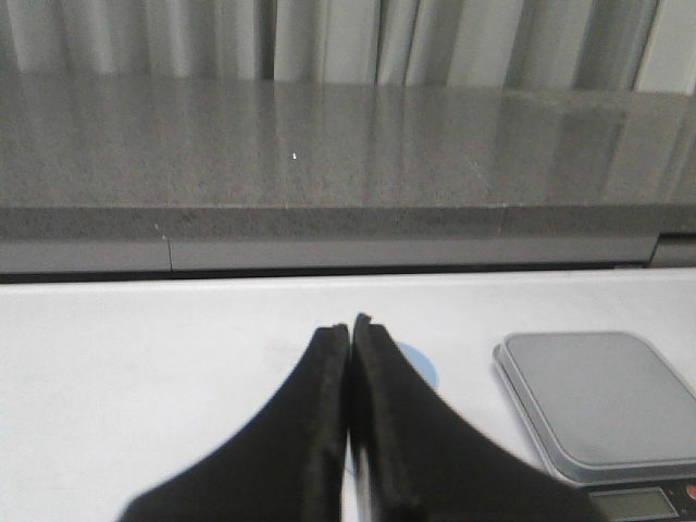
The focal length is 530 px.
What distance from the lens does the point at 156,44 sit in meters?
1.071

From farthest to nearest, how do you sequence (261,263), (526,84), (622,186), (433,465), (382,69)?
(526,84), (382,69), (622,186), (261,263), (433,465)

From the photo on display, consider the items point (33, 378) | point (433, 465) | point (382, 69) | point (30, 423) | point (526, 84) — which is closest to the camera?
point (433, 465)

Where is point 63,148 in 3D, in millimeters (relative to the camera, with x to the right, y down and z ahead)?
(-365, -113, 687)

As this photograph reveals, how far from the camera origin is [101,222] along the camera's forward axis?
1.814ft

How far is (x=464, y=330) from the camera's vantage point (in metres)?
0.556

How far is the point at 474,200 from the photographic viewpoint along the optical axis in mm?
619

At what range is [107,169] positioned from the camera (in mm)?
633

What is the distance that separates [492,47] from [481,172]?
0.575 m

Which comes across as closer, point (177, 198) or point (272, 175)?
point (177, 198)

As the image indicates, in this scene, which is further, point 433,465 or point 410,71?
point 410,71

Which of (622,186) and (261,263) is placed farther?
(622,186)

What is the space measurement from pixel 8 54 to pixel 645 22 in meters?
1.301

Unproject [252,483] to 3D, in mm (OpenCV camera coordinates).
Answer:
(-11, 28, 62)

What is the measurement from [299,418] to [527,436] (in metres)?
0.409

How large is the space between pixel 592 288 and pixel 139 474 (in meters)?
0.520

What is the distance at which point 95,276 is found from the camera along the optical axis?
1.952ft

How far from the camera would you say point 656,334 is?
566mm

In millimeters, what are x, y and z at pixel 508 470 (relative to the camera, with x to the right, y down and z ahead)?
(19, 28, 65)

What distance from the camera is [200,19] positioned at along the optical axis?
1.054 meters

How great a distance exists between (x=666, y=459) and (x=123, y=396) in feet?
1.376

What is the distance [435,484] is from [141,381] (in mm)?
456

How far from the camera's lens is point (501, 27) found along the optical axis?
1136mm
